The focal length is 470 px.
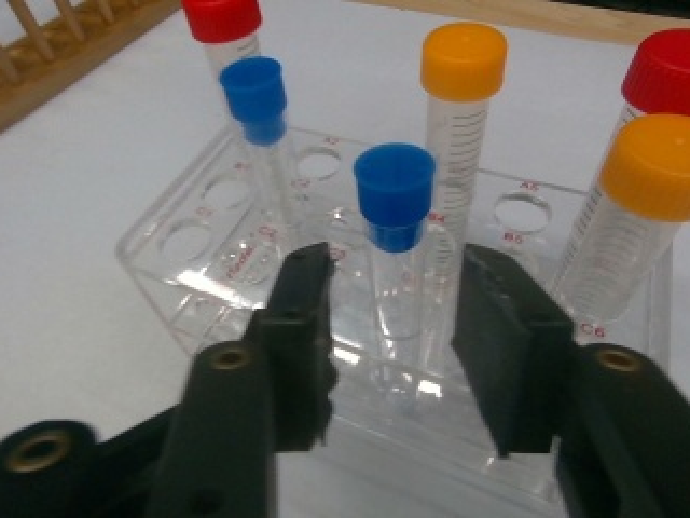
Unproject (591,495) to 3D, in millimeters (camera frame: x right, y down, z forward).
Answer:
(34, 33, 64)

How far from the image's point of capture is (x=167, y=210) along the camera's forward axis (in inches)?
6.10

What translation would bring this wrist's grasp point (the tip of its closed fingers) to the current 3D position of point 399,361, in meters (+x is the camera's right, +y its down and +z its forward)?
(0.005, 0.020, 0.009)

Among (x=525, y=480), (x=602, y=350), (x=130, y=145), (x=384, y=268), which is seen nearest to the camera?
(x=602, y=350)

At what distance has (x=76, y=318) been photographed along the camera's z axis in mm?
219

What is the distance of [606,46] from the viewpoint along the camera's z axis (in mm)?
329

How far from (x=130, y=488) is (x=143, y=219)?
10.4cm

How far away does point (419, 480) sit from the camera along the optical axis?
0.166 meters

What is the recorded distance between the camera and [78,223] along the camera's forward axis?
0.847 feet

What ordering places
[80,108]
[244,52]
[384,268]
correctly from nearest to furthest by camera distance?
[384,268]
[244,52]
[80,108]

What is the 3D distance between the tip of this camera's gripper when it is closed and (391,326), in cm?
1.7

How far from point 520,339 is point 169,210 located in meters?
0.122

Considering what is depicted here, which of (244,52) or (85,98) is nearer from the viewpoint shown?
(244,52)

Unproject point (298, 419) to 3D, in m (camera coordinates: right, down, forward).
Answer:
(-0.008, 0.026, 0.077)

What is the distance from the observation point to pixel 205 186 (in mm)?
162

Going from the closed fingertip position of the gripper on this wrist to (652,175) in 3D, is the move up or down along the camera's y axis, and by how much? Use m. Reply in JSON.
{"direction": "up", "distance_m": 0.022}

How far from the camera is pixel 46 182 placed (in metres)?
0.281

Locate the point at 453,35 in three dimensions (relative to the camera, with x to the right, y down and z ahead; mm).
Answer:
(27, -56, 116)

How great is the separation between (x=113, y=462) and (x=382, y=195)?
0.207 ft

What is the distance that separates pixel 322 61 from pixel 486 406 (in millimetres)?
312

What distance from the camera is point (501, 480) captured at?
0.538 feet

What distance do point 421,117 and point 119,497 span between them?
27.2 centimetres

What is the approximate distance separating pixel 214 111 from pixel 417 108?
0.441ft

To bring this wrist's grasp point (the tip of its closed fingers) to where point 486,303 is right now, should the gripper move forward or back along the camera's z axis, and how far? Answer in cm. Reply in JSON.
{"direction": "back", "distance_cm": 2.7}

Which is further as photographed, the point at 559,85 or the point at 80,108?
the point at 80,108

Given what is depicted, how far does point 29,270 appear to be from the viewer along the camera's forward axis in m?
0.239

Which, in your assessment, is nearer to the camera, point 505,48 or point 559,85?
point 505,48
